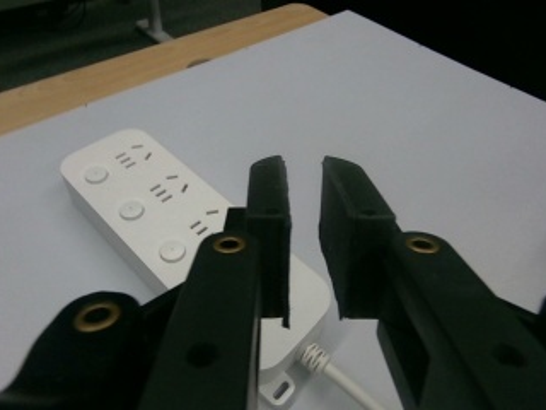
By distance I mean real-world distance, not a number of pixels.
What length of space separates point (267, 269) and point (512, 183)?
32.8 centimetres

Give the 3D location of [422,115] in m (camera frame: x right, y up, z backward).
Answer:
(0.157, 0.094, -0.386)

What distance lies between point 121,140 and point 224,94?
0.140m

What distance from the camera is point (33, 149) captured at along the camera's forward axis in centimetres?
30.4

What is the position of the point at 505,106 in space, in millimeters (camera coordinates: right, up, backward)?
(260, 110, -408)

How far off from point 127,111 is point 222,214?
0.584 ft

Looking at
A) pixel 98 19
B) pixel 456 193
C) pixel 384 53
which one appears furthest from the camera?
pixel 98 19

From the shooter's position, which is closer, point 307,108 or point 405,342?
point 405,342

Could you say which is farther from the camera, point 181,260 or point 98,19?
point 98,19

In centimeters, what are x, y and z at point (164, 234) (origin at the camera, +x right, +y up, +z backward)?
(-6.6, -1.8, -22.4)

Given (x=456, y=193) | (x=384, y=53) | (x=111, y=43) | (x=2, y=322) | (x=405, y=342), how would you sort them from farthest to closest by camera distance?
(x=111, y=43) → (x=384, y=53) → (x=456, y=193) → (x=2, y=322) → (x=405, y=342)

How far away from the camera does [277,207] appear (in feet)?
0.273

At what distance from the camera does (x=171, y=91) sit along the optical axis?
37.5 centimetres

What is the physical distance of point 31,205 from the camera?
0.268 meters

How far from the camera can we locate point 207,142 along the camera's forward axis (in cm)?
33.0

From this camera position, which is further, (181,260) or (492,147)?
(492,147)

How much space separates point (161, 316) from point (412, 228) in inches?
9.87

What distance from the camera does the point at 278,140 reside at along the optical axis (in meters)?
0.341

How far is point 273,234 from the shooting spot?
0.081 meters

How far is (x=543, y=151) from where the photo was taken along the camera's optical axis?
36.2cm

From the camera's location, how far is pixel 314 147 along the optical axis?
1.111 ft

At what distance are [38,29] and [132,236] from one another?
2078 millimetres

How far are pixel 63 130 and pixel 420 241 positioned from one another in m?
0.331
